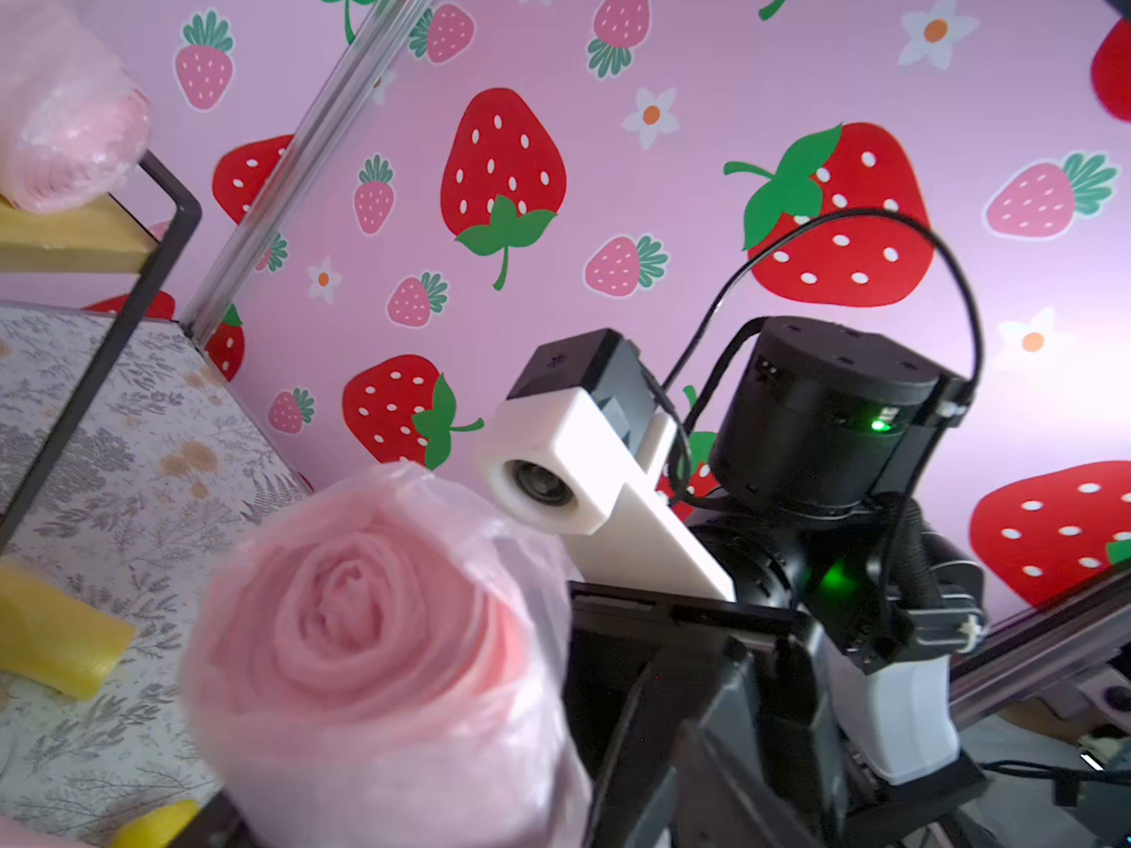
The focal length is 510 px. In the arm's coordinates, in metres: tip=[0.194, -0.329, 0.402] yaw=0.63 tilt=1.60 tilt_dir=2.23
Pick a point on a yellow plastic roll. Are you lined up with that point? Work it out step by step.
Yellow plastic roll: at (28, 631)
Going straight down, the gripper lands: below the picture
Gap right in the picture: about -0.139 m
Gap up in the picture: about 0.213 m
Picture right, in the arm's axes = (cos(yaw), sin(yaw)) = (cos(0.63), sin(0.63)) = (0.808, 0.589)
Picture up, in the arm's axes = (-sin(yaw), cos(yaw)) = (-0.589, 0.808)
Move = gap right * picture right + gap up * picture up = -0.139 * (0.808, 0.589) + 0.213 * (-0.589, 0.808) = (-0.238, 0.090) m
Goal = tip + move = (0.194, -0.329) + (-0.238, 0.090) = (-0.044, -0.239) m
Distance to move = sqrt((-0.238)^2 + 0.090^2) = 0.254 m
Lined up (within 0.02 m)? 0.254 >= 0.02, so no
